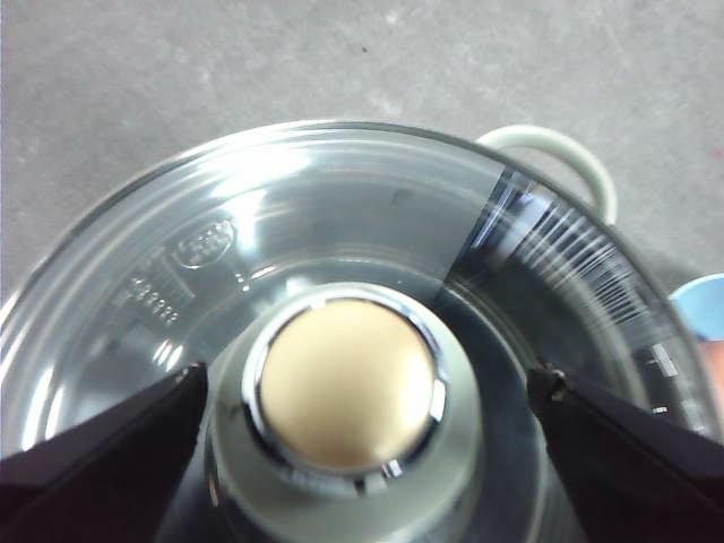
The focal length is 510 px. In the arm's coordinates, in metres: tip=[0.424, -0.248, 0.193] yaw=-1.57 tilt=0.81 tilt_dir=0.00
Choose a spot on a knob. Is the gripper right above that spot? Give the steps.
Knob: pixel (352, 384)
Spot straight below the gripper: (369, 375)
Gap right in the image ~ -0.004 m
Gap up in the image ~ -0.004 m
Image right, in the arm's axes = (cos(yaw), sin(yaw)) = (cos(-1.57), sin(-1.57)) = (0.001, -1.000)
Image up, in the arm's axes = (-sin(yaw), cos(yaw)) = (1.000, 0.001)
Move = gap right * image right + gap up * image up = -0.004 * (0.001, -1.000) + (-0.004) * (1.000, 0.001) = (-0.004, 0.004) m
Target = tip + move = (0.424, -0.248) + (-0.004, 0.004) = (0.420, -0.244) m
Length of the move = sqrt((-0.004)**2 + 0.004**2) = 0.006 m
Lined up (within 0.02 m)? 0.006 < 0.02, so yes
